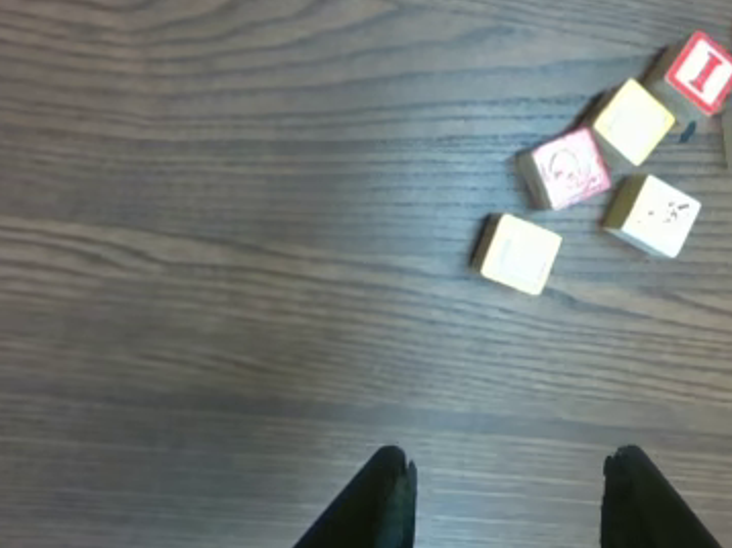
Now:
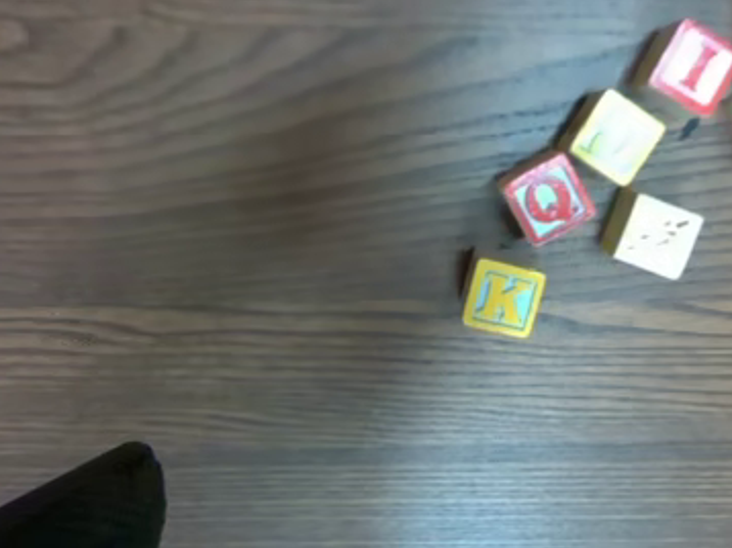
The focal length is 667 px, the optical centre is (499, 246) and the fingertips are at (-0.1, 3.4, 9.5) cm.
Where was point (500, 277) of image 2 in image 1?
[520, 233]
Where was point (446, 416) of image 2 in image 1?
[443, 380]
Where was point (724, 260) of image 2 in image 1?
[709, 258]
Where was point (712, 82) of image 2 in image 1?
[715, 87]
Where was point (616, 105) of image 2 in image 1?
[635, 93]
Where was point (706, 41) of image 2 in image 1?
[712, 52]
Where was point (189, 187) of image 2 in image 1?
[230, 122]
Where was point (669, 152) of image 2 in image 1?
[669, 153]
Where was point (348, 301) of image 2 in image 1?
[366, 252]
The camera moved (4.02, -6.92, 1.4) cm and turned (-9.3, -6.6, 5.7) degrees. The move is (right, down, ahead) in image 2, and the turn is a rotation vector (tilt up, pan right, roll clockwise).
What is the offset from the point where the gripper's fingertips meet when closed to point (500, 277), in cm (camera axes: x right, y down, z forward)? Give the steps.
Same point in image 1: (520, 233)
Lens distortion: small
Without the rotation = (520, 233) rotated by (9.3, 6.6, -5.7) degrees = (592, 117)
Shift in y = 117 - 277 = -160 px
Pixels from centre = 117 - 246 = -129 px
Depth = (focal length * move down - pixels from centre * move ahead) / shift = (667 * (-6.92) - (-129) * 1.4) / (-160) = (-4615.64 - (-180.6)) / (-160) = -4435.04 / (-160) = 27.7 cm
Right of the camera = (x - centre x) * depth / focal length = (500 - 499) * 27.7 / 667 = 0.0 cm
Down from the camera = (y - centre y) * depth / focal length = (277 - 246) * 27.7 / 667 = 1.3 cm
From the fingertips = (right, down, depth) - fingertips = (0.0, 1.3, 27.7) - (-0.1, 3.4, 9.5) = (0.1, -2.1, 18.2) cm
Is that point where the fingertips would close? no
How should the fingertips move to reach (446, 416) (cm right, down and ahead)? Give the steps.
Same point in image 1: (443, 380)
Lens distortion: small
Without the rotation = (443, 380) rotated by (9.3, 6.6, -5.7) degrees = (528, 271)
Shift in y = 271 - 416 = -145 px
Pixels from centre = 271 - 246 = 25 px
Depth = (focal length * move down - pixels from centre * move ahead) / shift = (667 * (-6.92) - 25 * 1.4) / (-145) = (-4615.64 - 35) / (-145) = -4650.64 / (-145) = 32.1 cm
Right of the camera = (x - centre x) * depth / focal length = (446 - 499) * 32.1 / 667 = -2.6 cm
Down from the camera = (y - centre y) * depth / focal length = (416 - 246) * 32.1 / 667 = 8.2 cm
From the fingertips = (right, down, depth) - fingertips = (-2.6, 8.2, 32.1) - (-0.1, 3.4, 9.5) = (-2.5, 4.8, 22.6) cm
Is that point where the fingertips would close? no
